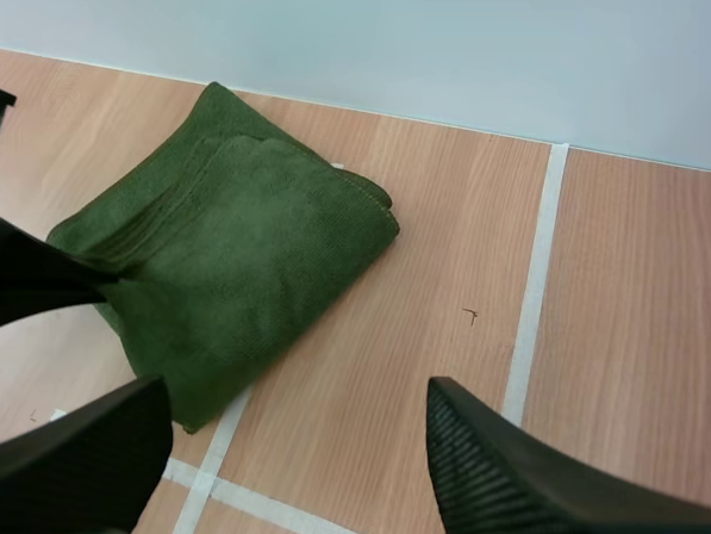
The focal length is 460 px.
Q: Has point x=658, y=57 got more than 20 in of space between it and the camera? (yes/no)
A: no
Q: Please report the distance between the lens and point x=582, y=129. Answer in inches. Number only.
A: 13.2
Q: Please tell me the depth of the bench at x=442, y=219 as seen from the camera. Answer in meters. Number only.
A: 0.338
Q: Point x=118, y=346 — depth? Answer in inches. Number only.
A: 12.6
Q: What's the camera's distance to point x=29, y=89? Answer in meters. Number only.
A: 0.447
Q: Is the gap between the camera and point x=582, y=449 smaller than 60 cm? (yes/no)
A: yes
